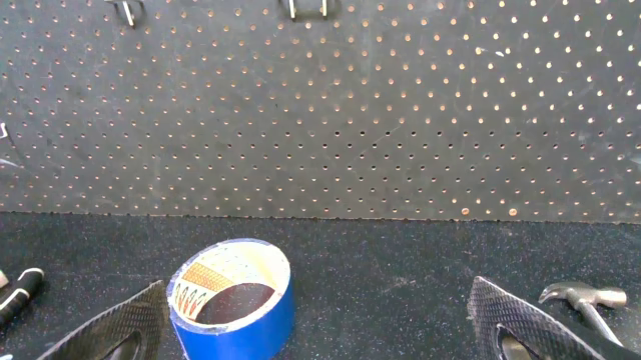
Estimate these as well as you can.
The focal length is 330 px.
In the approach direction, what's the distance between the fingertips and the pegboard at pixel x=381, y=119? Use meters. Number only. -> 0.249
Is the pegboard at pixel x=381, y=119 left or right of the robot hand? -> right
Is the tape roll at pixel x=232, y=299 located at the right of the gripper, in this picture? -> No.
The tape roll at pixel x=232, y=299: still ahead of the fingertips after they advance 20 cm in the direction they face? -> No.
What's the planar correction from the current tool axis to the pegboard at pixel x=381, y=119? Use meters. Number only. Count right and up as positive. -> [0.058, -0.026]
